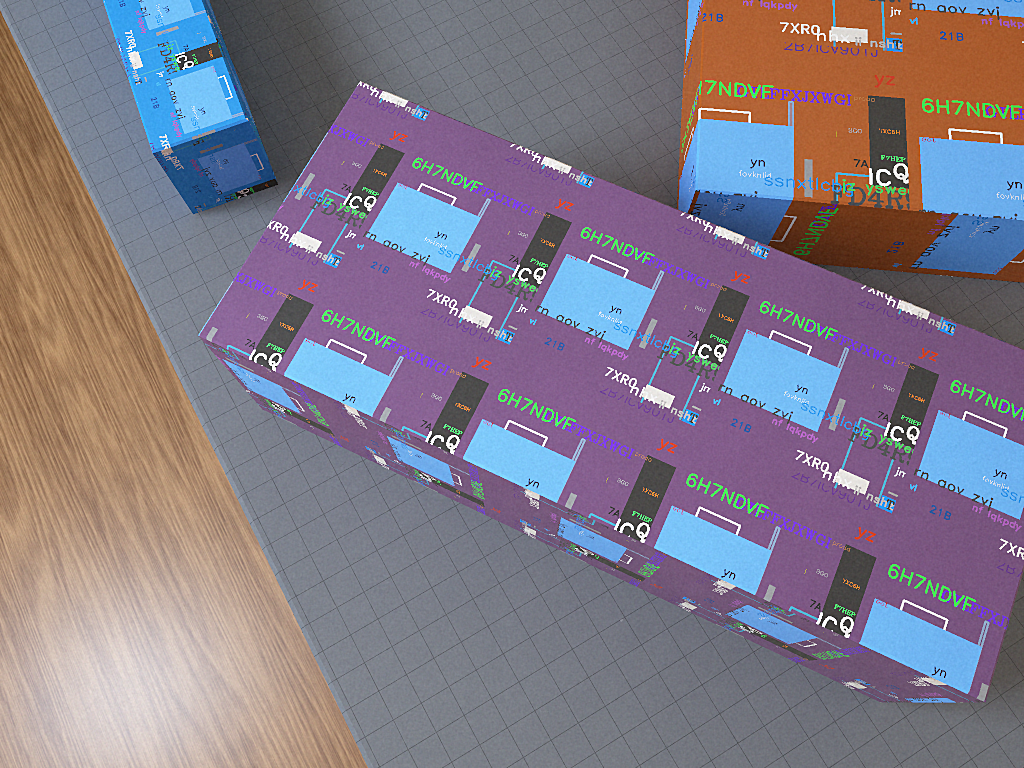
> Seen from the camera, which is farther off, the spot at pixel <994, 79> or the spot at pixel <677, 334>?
The spot at pixel <994, 79> is more distant.
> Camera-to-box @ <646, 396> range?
27.7 cm.
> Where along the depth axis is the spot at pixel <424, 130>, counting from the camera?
That's 30.9 cm.
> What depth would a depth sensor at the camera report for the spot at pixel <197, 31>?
That's 36.1 cm.
